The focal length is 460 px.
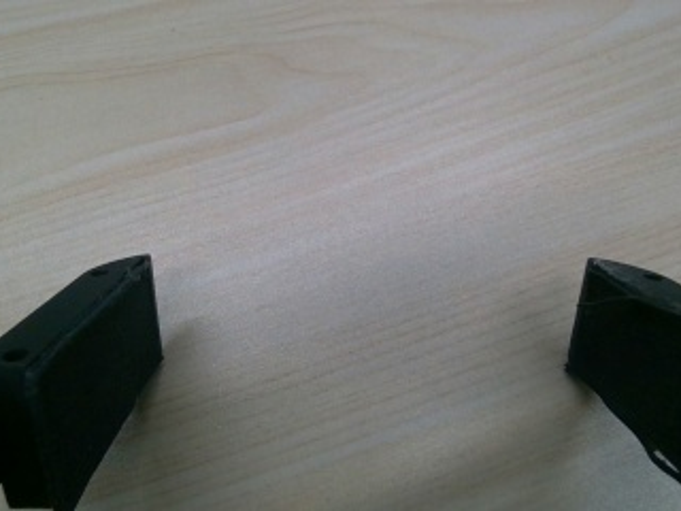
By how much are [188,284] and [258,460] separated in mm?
42

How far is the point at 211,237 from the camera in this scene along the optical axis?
11.2 cm

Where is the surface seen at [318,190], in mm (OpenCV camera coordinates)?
(-6, -17, 118)

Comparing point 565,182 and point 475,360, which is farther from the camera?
point 565,182

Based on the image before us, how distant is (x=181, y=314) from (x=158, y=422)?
23 mm

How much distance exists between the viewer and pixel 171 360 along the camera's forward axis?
0.323 ft

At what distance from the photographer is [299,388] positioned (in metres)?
0.10

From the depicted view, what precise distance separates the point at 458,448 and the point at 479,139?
0.259 feet

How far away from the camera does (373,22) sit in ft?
0.49

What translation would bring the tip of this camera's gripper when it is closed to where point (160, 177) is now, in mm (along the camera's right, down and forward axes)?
(-53, -28, 6)

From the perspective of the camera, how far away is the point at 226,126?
0.420ft

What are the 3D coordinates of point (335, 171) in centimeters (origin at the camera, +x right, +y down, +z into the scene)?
(-0.1, -2.2, 12.1)

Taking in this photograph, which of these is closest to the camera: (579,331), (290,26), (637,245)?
(579,331)

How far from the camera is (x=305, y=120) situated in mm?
129

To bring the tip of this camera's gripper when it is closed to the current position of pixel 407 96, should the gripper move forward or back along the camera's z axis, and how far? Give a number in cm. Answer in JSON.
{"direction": "forward", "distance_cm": 2.0}

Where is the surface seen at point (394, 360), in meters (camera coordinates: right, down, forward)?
(0.011, 0.022, 0.099)

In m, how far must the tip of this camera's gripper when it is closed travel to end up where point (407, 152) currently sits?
0.04

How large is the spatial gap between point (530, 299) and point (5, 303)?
0.12 m

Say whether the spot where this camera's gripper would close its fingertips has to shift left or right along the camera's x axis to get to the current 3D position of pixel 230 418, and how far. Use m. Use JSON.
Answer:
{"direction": "left", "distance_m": 0.028}

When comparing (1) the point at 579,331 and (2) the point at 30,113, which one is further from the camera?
(2) the point at 30,113

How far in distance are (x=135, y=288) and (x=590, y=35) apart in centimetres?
15.2

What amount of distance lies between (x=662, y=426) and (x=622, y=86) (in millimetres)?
104

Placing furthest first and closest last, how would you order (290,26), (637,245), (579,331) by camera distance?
1. (290,26)
2. (637,245)
3. (579,331)

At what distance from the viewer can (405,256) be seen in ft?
0.36

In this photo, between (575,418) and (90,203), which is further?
(90,203)

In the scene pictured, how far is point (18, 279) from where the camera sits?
0.11 metres

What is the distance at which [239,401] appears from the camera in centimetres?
9.5
